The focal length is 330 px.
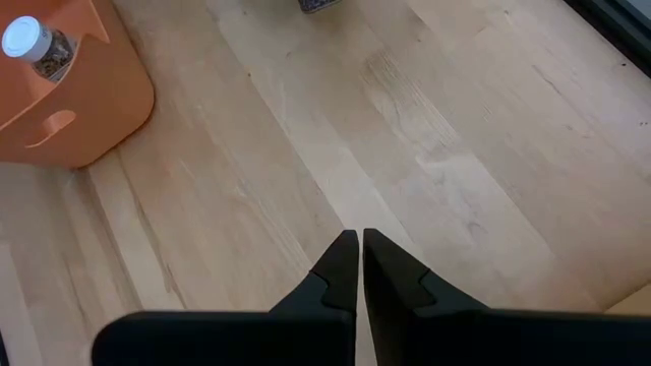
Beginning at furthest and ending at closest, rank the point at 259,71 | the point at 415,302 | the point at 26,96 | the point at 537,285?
the point at 26,96, the point at 259,71, the point at 537,285, the point at 415,302

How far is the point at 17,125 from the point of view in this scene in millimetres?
293

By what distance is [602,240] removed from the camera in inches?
10.59

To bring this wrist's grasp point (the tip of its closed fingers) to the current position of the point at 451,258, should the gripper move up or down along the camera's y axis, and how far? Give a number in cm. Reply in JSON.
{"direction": "down", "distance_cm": 4.8}

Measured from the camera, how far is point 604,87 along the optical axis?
289 mm

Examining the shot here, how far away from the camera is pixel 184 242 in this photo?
1.177 feet

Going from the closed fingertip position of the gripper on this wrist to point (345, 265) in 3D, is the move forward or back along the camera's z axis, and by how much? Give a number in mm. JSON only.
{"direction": "back", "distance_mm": 33}

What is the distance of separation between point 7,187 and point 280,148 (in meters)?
0.38

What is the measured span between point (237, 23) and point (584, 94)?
1.220 feet

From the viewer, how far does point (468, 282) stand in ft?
0.94

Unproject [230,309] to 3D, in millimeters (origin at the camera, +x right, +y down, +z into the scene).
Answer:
(-97, 127, 332)

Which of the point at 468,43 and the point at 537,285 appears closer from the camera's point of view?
the point at 537,285

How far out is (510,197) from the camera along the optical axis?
292mm

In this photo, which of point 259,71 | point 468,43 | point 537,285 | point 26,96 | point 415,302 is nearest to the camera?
point 415,302

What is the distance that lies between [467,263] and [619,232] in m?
0.12

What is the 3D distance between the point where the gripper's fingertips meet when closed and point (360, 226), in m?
0.21

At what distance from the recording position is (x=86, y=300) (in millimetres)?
373

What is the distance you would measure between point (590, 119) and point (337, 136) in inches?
8.96

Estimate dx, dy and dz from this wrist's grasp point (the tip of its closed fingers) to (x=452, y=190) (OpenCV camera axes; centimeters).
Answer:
(10.5, -1.3, 19.6)

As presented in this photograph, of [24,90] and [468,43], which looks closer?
[468,43]

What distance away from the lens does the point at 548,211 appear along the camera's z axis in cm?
28.3

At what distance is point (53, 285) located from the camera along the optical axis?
1.272ft

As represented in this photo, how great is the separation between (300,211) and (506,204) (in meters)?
0.19

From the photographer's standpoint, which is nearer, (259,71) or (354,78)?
(354,78)

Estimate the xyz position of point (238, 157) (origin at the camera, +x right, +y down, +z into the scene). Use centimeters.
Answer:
(-9.7, -3.0, 36.3)

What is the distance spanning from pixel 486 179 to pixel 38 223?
52.2cm

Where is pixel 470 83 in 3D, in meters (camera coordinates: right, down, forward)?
(0.140, -0.098, 0.319)
